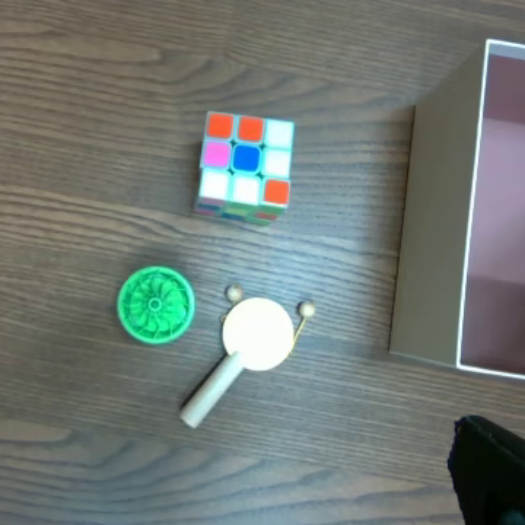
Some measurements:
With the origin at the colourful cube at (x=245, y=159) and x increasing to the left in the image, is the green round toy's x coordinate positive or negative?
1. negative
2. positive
2
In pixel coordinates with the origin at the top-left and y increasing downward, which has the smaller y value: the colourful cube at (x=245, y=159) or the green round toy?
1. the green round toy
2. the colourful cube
2
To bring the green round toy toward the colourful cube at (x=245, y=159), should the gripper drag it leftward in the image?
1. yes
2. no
2
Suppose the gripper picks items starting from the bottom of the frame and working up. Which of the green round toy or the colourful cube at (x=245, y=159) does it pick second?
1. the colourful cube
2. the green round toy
1
